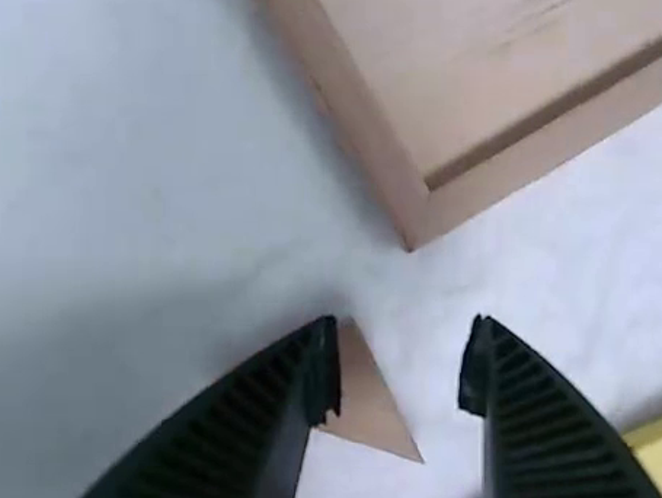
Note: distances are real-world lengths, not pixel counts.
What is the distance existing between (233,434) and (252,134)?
71mm

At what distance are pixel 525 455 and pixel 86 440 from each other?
0.096 m

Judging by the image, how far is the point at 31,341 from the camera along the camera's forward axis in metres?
0.145

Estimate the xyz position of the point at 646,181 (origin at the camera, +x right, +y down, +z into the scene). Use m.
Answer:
(0.074, -0.016, 0.149)

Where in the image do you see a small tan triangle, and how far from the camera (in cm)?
[367, 409], 14.6 cm

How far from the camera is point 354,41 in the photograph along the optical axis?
14.7 centimetres

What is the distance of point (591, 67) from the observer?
14.8 cm

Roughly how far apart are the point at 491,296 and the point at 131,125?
8.8 cm

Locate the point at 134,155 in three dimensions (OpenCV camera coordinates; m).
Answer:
(-0.042, -0.020, 0.147)

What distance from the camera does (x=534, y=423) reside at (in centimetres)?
9.7

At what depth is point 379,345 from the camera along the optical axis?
0.480ft

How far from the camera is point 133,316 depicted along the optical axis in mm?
146

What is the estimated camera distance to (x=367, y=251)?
147mm

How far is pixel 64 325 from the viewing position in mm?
146
